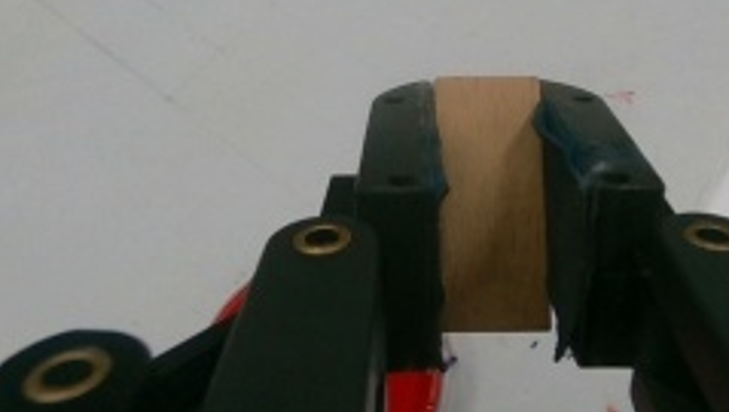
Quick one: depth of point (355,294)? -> 7.0cm
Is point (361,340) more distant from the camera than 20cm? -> No
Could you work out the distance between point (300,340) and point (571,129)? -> 4.9cm
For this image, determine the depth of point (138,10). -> 30.8cm
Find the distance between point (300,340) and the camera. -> 6.4cm
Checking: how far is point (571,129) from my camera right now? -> 8.9cm
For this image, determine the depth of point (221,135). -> 26.9cm
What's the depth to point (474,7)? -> 26.9cm
